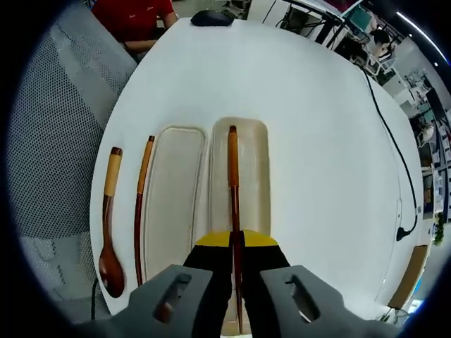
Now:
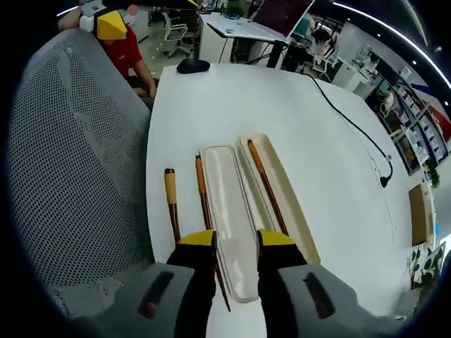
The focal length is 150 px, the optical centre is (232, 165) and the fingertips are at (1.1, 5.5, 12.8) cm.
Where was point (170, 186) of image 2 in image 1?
[111, 172]
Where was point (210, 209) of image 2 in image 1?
[141, 216]
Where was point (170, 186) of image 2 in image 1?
[112, 172]
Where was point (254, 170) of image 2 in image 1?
[222, 173]
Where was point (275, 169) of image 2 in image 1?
[260, 182]
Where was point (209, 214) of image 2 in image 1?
[139, 223]
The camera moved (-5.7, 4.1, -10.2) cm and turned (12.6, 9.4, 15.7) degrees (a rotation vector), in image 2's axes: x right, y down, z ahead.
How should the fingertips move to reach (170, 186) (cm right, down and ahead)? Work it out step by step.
Same point in image 1: (111, 172)
Lens distortion: too large to triangulate
Estimated depth ≈ 19.7 cm
Right of the camera ≈ -8.9 cm
Down from the camera ≈ 3.1 cm
From the fingertips = (right, down, depth) - fingertips = (-8.9, 3.1, 19.7) - (1.1, 5.5, 12.8) = (-10.0, -2.4, 6.9) cm
Between the fingers? no
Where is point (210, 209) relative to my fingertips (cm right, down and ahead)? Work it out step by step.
Same point in image 1: (141, 216)
Lens distortion: too large to triangulate
Estimated depth ≈ 19.7 cm
Right of the camera ≈ -3.1 cm
Down from the camera ≈ 6.1 cm
From the fingertips = (right, down, depth) - fingertips = (-3.1, 6.1, 19.7) - (1.1, 5.5, 12.8) = (-4.2, 0.6, 6.9) cm
Between the fingers? no
